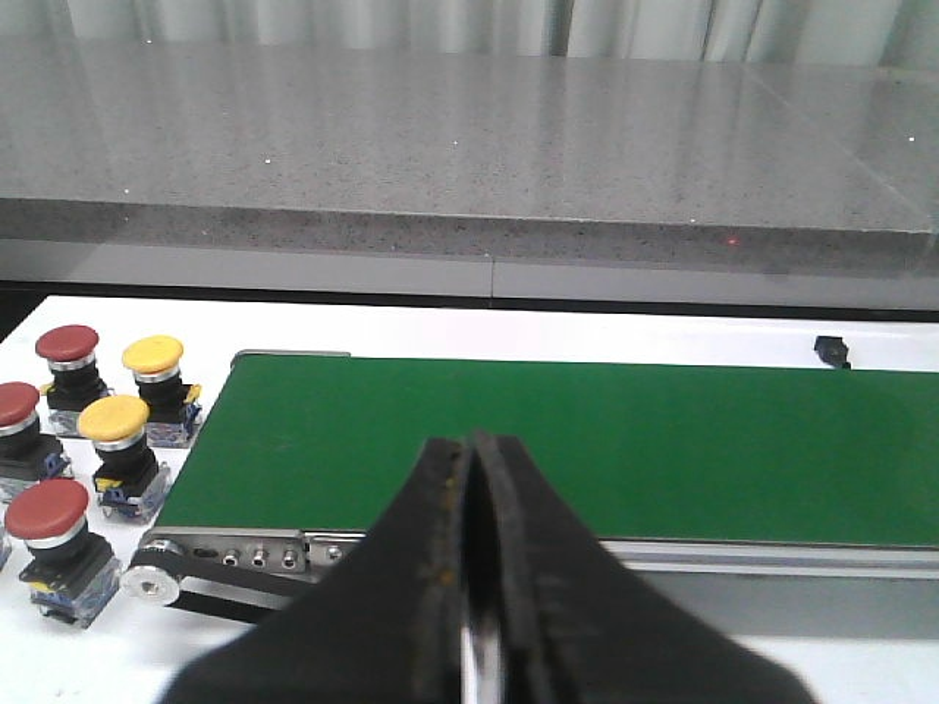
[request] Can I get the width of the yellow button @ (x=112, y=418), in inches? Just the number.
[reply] 1.5
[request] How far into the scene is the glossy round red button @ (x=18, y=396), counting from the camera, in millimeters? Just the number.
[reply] 434
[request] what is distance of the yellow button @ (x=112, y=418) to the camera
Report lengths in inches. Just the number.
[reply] 16.5
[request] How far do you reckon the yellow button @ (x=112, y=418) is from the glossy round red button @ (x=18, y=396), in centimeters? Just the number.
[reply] 6.5
